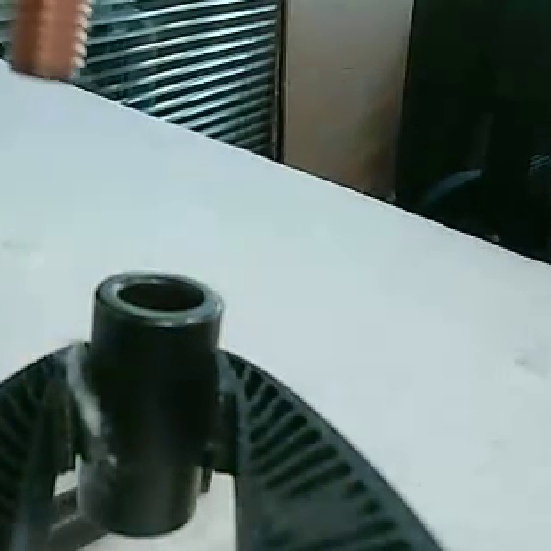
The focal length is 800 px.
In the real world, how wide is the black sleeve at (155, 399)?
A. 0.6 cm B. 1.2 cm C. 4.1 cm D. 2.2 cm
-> D.
